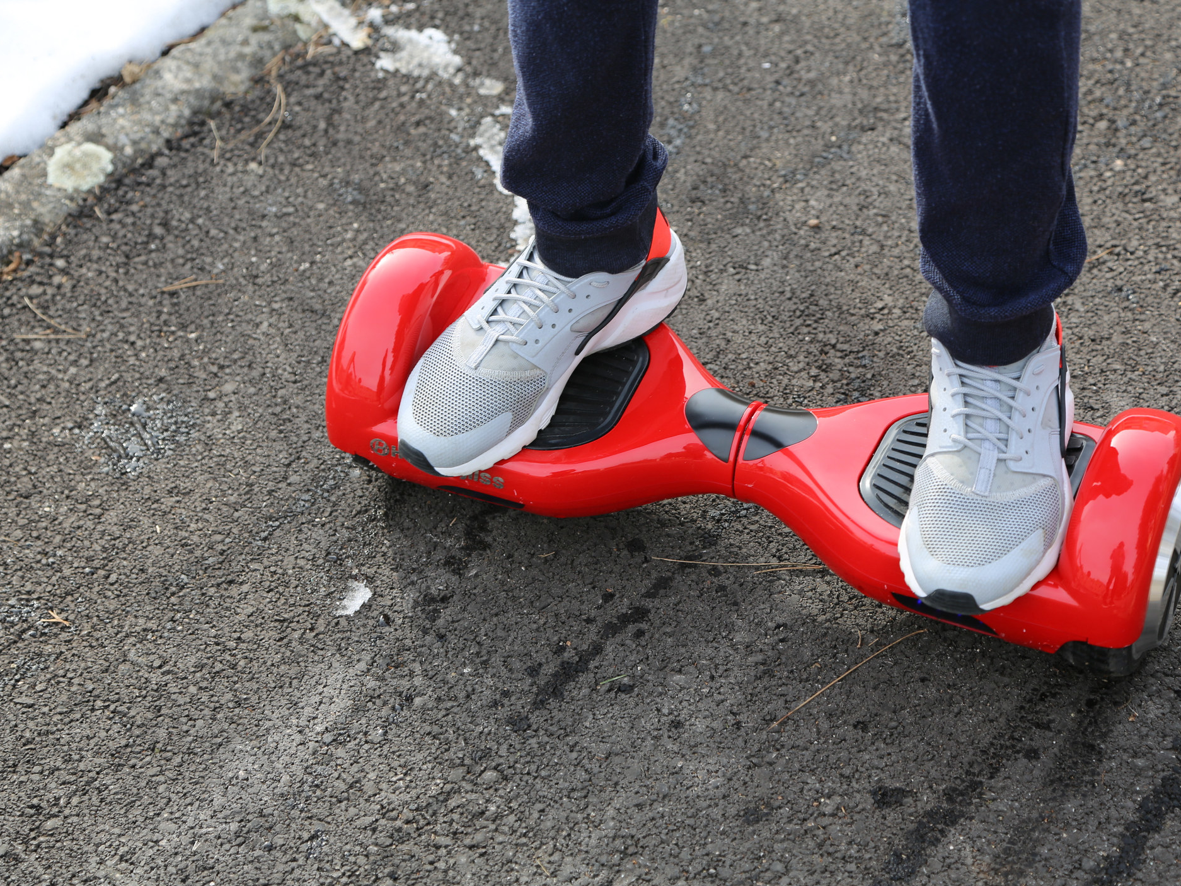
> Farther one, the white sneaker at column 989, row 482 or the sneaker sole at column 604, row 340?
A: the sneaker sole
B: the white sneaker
A
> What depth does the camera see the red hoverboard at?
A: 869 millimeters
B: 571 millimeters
A
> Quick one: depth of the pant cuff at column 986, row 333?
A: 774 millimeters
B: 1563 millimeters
A
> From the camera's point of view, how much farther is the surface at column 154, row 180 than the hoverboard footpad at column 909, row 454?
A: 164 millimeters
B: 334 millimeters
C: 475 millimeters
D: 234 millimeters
B
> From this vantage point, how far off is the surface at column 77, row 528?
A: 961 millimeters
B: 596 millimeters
A
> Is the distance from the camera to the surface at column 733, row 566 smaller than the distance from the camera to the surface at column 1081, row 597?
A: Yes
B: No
B
